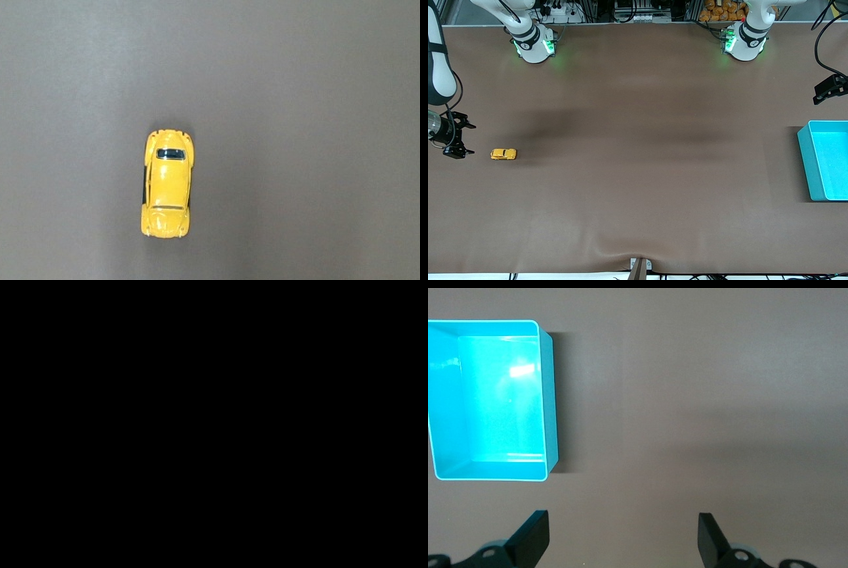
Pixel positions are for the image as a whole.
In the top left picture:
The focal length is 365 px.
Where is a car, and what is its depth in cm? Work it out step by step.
Pixel: (166, 183)
Endpoints: (163, 238), (171, 130)
Size in pixels = sqrt((171 - 163)**2 + (238 - 130)**2) = 108 px
Physical size ~ 10.6 cm
Depth = focal length * physical size / size in pixels = 365 * 10.6 / 108 = 35.8 cm
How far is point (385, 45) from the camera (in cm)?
36.6
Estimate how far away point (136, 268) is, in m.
0.388
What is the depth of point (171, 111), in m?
0.359
